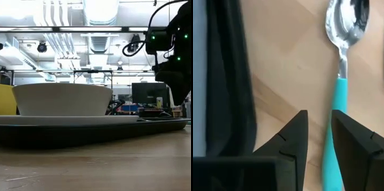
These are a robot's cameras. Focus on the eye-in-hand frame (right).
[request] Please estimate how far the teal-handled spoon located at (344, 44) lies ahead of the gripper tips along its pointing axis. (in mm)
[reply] 81
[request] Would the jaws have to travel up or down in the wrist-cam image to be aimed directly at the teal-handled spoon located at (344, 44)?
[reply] up
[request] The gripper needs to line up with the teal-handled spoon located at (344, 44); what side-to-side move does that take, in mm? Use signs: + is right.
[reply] +25
